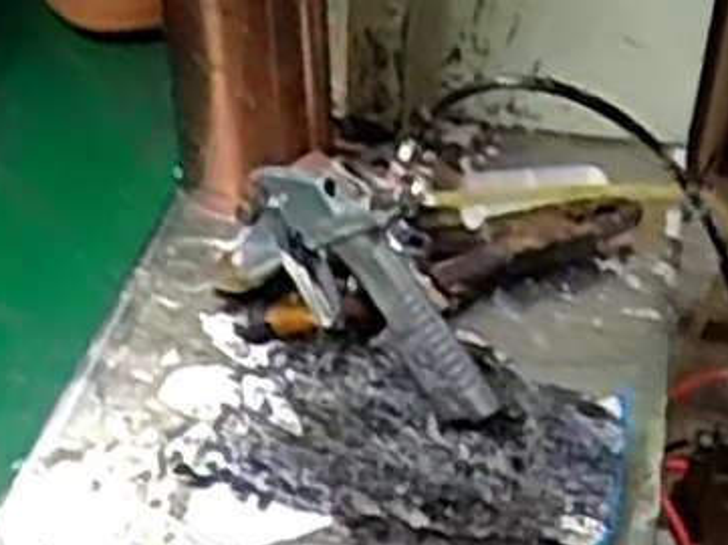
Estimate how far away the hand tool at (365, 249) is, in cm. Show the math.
Edge pixels: (285, 166), (460, 421)
Actual span across the line of sight ≈ 12.0 cm
Apparent span = sqrt((460 - 285)^2 + (421 - 166)^2) = 309 px
Focal length ≈ 1410 px
Distance = focal length * actual span / apparent span = 1410 * 12.0 / 309 = 54.8 cm
